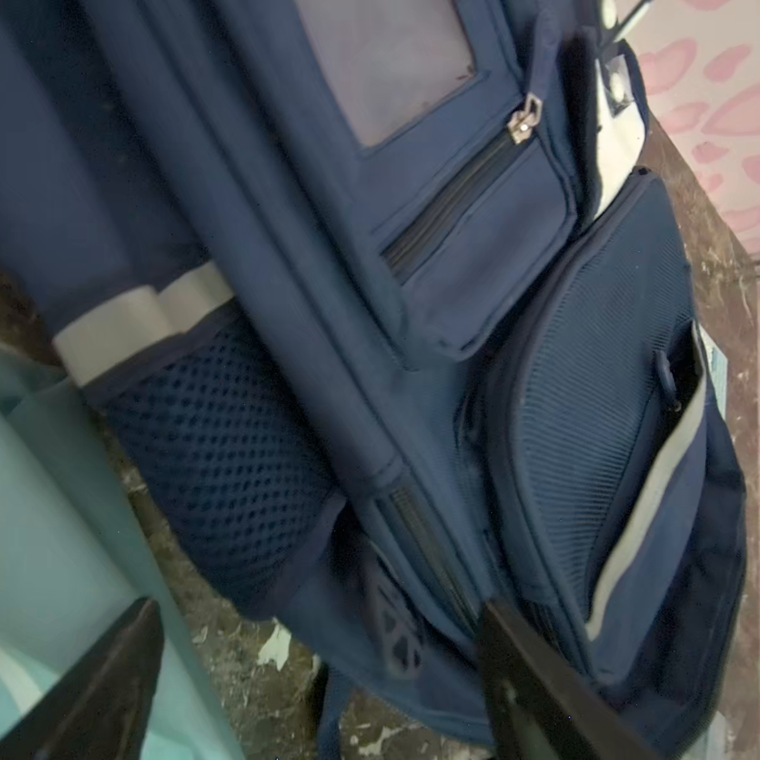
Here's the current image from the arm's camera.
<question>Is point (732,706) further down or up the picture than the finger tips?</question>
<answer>down</answer>
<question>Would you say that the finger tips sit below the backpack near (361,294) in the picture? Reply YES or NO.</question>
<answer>YES</answer>
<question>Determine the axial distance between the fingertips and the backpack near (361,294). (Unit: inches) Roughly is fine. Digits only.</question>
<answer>2</answer>
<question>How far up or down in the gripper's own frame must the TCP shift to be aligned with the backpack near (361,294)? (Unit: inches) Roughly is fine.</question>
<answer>up 2</answer>
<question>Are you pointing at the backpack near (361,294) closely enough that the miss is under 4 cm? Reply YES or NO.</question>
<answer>NO</answer>
